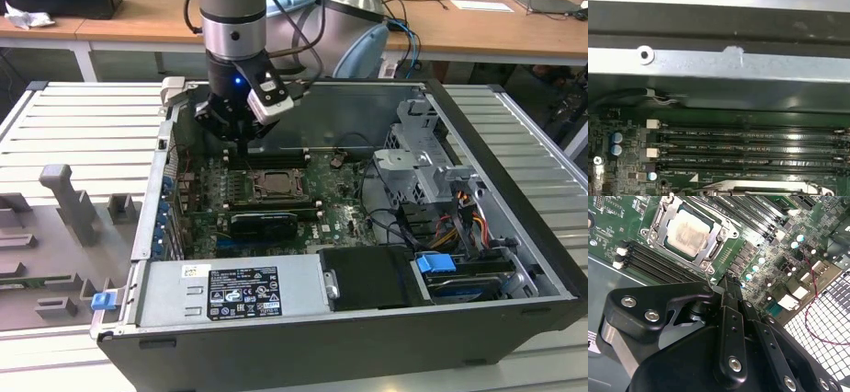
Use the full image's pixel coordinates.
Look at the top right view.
Of the surface at [754, 111] and the surface at [765, 57], nearest the camera position is the surface at [765, 57].
The distance from the camera to the surface at [832, 190] is 23.3 cm.
Of the surface at [706, 35] and the surface at [629, 176], the lower depth value goes to the surface at [706, 35].
The estimated distance from the surface at [832, 190] to the surface at [629, 176] is 15.6 cm.
Taking the surface at [767, 73] as the reference, the surface at [646, 138] is farther away by 11.9 cm.
